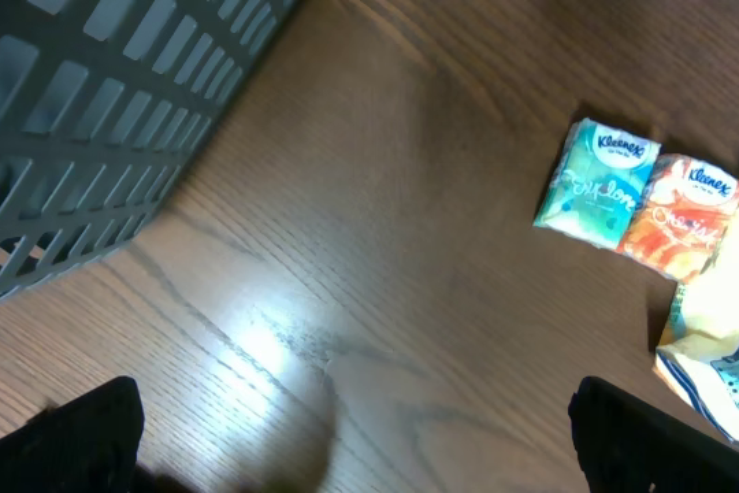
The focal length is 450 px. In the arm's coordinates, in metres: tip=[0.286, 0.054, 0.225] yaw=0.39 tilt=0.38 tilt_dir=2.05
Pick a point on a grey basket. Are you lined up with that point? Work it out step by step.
Grey basket: at (73, 91)
Going straight down, the gripper lands at: (361, 269)
Gap right in the picture ≈ -0.098 m
Gap up in the picture ≈ 0.082 m
Picture right, in the arm's axes = (cos(yaw), sin(yaw)) = (cos(0.39), sin(0.39)) = (0.925, 0.380)
Picture up, in the arm's axes = (-sin(yaw), cos(yaw)) = (-0.380, 0.925)
Move = gap right × picture right + gap up × picture up = -0.098 × (0.925, 0.380) + 0.082 × (-0.380, 0.925) = (-0.122, 0.039) m
Goal = tip + move = (0.286, 0.054) + (-0.122, 0.039) = (0.164, 0.093) m
Distance to move = √((-0.122)² + 0.039²) = 0.128 m
Lined up (within 0.02 m)? 0.128 ≥ 0.02, so no
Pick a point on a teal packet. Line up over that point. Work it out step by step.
Teal packet: at (609, 158)
Going straight down, the gripper lands at: (361, 269)
Gap right in the picture ≈ 0.157 m
Gap up in the picture ≈ 0.077 m
Picture right, in the arm's axes = (cos(yaw), sin(yaw)) = (cos(0.39), sin(0.39)) = (0.925, 0.380)
Picture up, in the arm's axes = (-sin(yaw), cos(yaw)) = (-0.380, 0.925)
Move = gap right × picture right + gap up × picture up = 0.157 × (0.925, 0.380) + 0.077 × (-0.380, 0.925) = (0.116, 0.131) m
Goal = tip + move = (0.286, 0.054) + (0.116, 0.131) = (0.402, 0.185) m
Distance to move = √(0.116² + 0.131²) = 0.175 m
Lined up already (within 0.02 m)? 0.175 ≥ 0.02, so no
